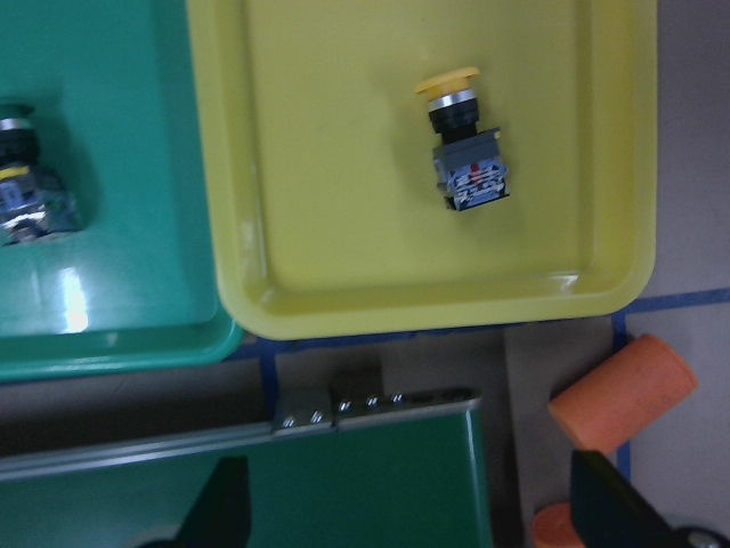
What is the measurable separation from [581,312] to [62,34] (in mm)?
344

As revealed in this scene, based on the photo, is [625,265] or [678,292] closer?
[625,265]

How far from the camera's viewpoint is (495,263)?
34.1cm

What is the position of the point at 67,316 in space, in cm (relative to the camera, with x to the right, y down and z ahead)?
(-18.3, 2.6, 32.3)

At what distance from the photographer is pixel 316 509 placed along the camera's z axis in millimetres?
281

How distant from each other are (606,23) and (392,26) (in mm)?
127

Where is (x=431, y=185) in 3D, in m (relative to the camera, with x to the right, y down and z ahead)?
(0.040, -0.055, 0.331)

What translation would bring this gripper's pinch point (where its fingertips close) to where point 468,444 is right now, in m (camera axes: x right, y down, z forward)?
(0.042, 0.034, 0.124)

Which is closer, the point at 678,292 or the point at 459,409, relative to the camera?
the point at 459,409

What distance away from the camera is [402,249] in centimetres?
33.5

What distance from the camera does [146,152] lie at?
314mm

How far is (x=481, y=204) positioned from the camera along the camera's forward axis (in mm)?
307

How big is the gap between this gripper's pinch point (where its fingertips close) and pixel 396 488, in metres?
0.136

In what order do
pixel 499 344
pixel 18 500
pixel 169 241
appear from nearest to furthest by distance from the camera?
pixel 18 500 < pixel 169 241 < pixel 499 344

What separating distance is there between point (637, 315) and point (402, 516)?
206 millimetres

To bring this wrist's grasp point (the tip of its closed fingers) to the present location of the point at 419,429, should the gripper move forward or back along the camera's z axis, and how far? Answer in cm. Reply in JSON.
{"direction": "forward", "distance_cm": 12.0}

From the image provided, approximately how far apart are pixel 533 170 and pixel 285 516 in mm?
250

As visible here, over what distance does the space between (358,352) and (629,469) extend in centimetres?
21.2

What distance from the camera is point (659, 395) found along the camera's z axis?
32.1cm

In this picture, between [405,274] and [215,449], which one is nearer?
[215,449]

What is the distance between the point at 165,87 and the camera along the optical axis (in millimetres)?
310

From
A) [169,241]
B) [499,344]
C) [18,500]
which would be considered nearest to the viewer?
[18,500]

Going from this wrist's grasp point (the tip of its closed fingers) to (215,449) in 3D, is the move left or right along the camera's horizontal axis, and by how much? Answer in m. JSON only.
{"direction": "left", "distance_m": 0.091}

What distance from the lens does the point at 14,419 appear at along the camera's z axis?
330mm

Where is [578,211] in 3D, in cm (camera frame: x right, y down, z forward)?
(13.5, -4.0, 33.9)

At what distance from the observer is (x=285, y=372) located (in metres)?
0.341

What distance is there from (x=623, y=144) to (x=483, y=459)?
202mm
